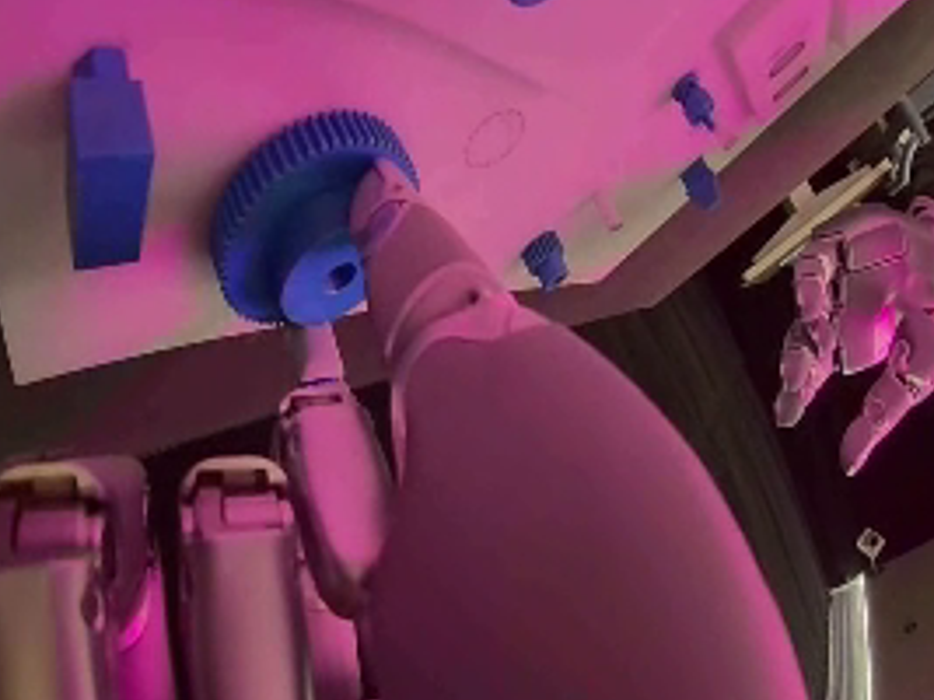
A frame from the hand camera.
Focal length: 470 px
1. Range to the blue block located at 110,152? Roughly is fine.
6cm
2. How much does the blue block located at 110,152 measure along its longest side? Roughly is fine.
3cm
